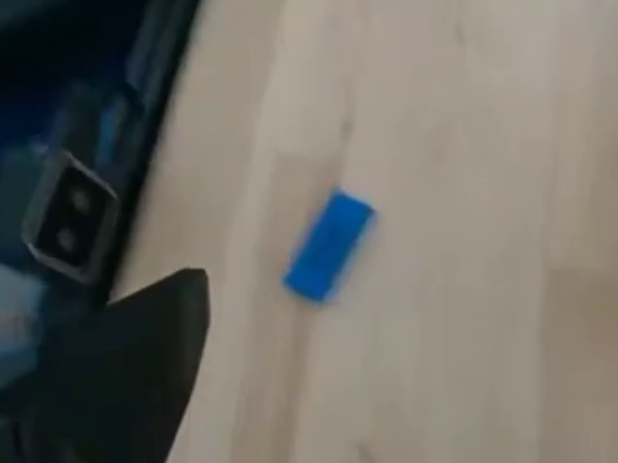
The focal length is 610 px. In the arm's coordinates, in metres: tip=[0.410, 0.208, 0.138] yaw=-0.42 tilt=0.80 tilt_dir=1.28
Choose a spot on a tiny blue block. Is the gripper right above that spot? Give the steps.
Tiny blue block: at (322, 258)
Where the gripper would land: (440, 398)
Offset right in the image ≈ -0.048 m
Offset up in the image ≈ 0.058 m
Image right, in the arm's axes = (cos(yaw), sin(yaw)) = (cos(-0.42), sin(-0.42)) = (0.913, -0.408)
Image up, in the arm's axes = (-sin(yaw), cos(yaw)) = (0.408, 0.913)
Move = offset right × image right + offset up × image up = -0.048 × (0.913, -0.408) + 0.058 × (0.408, 0.913) = (-0.020, 0.073) m
New position = tip + move = (0.410, 0.208) + (-0.020, 0.073) = (0.390, 0.281) m
Length of the move = √((-0.020)² + 0.073²) = 0.076 m
Lined up (within 0.02 m)? 0.076 ≥ 0.02, so no
